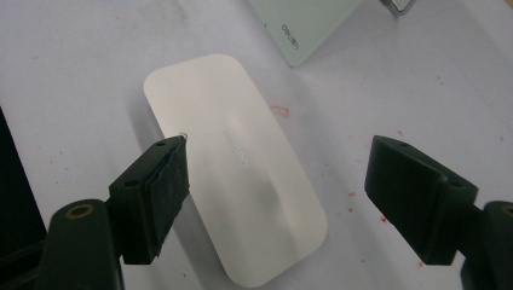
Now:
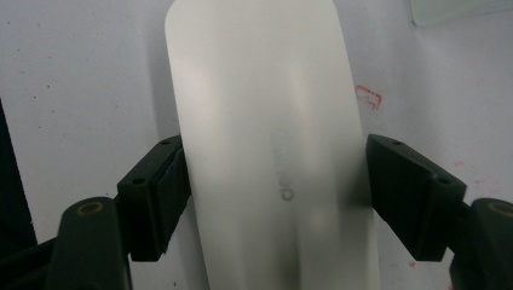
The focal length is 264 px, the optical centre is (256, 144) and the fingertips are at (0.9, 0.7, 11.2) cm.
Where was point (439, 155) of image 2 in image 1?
[337, 134]
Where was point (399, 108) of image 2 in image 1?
[301, 113]
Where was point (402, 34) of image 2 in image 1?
[286, 73]
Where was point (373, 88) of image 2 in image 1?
[281, 105]
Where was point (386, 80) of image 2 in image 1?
[287, 99]
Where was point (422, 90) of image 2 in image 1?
[311, 100]
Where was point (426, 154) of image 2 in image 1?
[329, 135]
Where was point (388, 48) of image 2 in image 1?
[282, 82]
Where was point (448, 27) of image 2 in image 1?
[311, 64]
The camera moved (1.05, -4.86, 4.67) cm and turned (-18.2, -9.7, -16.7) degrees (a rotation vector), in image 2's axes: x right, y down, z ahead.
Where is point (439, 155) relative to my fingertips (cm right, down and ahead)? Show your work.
Match in image 1: (337, 134)
Lens distortion: small
With the camera's turn undone = (337, 134) rotated by (18.2, 9.7, 16.7) degrees = (407, 78)
Parallax in y = 78 - 155 = -77 px
Pixels from centre = 78 - 144 = -66 px
Depth = (focal length · move down - pixels from centre · move ahead) / parallax = (264 · (-4.86) - (-66) · 4.67) / (-77) = (-1283.04 - (-308.22)) / (-77) = -974.82 / (-77) = 12.7 cm
Right of the camera ≈ 9.0 cm
Down from the camera ≈ 0.5 cm
From the fingertips = (right, down, depth) - fingertips = (9.0, 0.5, 12.7) - (0.9, 0.7, 11.2) = (8.1, -0.2, 1.5) cm
Between the fingers? no
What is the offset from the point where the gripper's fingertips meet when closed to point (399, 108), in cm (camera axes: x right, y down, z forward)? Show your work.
Match in image 1: (301, 113)
Lens distortion: small
With the camera's turn undone = (301, 113) rotated by (18.2, 9.7, 16.7) degrees = (376, 43)
Parallax in y = 43 - 108 = -65 px
Pixels from centre = 43 - 144 = -101 px
Depth = (focal length · move down - pixels from centre · move ahead) / parallax = (264 · (-4.86) - (-101) · 4.67) / (-65) = (-1283.04 - (-471.67)) / (-65) = -811.37 / (-65) = 12.5 cm
Right of the camera = (x - centre x) · depth / focal length = (399 - 256) · 12.5 / 264 = 6.8 cm
Down from the camera = (y - centre y) · depth / focal length = (108 - 144) · 12.5 / 264 = -1.7 cm
From the fingertips = (right, down, depth) - fingertips = (6.8, -1.7, 12.5) - (0.9, 0.7, 11.2) = (5.9, -2.4, 1.3) cm
Between the fingers? no
